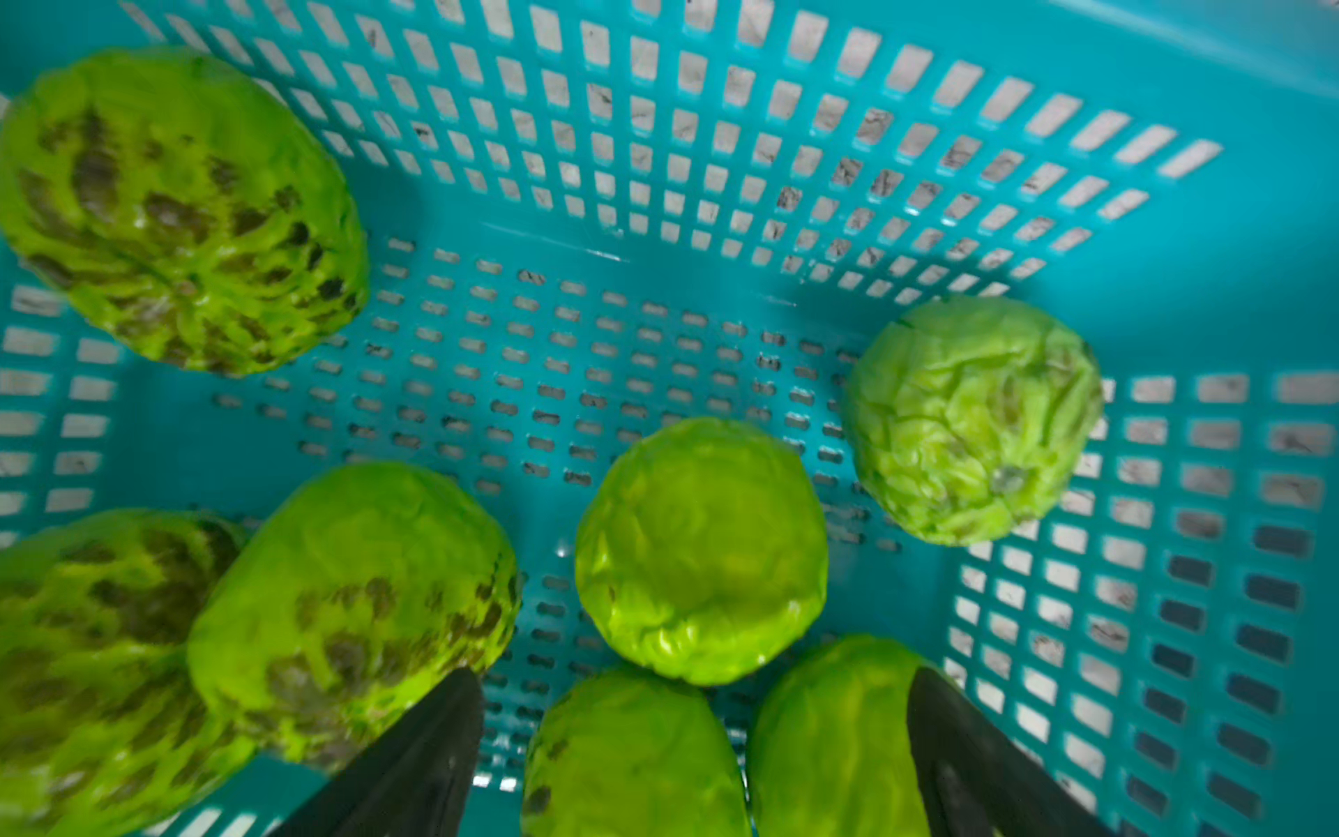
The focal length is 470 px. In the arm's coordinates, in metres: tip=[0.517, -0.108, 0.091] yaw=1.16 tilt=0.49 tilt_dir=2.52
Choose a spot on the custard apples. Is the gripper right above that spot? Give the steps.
Custard apples: pixel (701, 551)
Spot straight below the gripper: (676, 648)
Gap right in the image: about 0.006 m
Gap up in the image: about 0.021 m
Image right, in the arm's axes = (cos(yaw), sin(yaw)) = (cos(1.16), sin(1.16)) = (0.399, 0.917)
Image up, in the arm's axes = (-sin(yaw), cos(yaw)) = (-0.917, 0.399)
Move = gap right * image right + gap up * image up = 0.006 * (0.399, 0.917) + 0.021 * (-0.917, 0.399) = (-0.017, 0.014) m
New position = tip + move = (0.517, -0.108) + (-0.017, 0.014) = (0.500, -0.094) m
Length of the move = sqrt((-0.017)^2 + 0.014^2) = 0.022 m
Lined up (within 0.02 m)? 0.022 >= 0.02, so no
